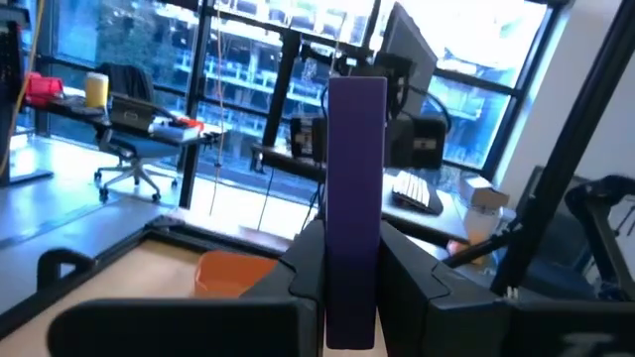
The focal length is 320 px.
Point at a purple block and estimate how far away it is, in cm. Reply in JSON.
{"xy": [355, 92], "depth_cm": 8.0}
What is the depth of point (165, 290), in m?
0.536
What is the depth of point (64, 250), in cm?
50.1
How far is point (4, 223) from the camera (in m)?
1.961
